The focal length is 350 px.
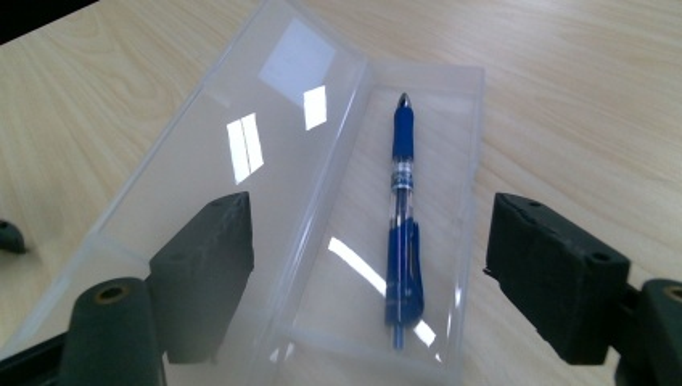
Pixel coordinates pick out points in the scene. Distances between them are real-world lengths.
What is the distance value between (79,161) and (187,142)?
14.5 centimetres

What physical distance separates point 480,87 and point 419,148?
0.07 meters

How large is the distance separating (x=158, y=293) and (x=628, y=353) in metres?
0.09

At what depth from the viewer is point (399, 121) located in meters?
0.21

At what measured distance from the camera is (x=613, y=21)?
0.25 m

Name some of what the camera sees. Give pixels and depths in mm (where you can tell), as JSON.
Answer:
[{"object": "blue pen", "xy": [401, 217], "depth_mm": 176}, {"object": "clear plastic pencil case", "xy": [242, 160]}]

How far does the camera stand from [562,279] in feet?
0.23

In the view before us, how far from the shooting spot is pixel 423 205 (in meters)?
0.18

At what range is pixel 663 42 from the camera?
229mm

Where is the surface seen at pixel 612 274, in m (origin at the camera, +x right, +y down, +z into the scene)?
(0.051, 0.015, 0.065)

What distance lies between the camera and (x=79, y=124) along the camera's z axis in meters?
0.26

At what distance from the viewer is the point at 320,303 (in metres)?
0.16

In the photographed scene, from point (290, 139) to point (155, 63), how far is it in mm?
189

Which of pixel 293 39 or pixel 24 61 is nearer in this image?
pixel 293 39

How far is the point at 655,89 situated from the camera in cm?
20.7

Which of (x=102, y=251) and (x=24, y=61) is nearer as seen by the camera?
(x=102, y=251)

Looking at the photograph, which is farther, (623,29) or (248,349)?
(623,29)

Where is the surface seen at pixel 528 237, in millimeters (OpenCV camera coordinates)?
(44, 10, 81)
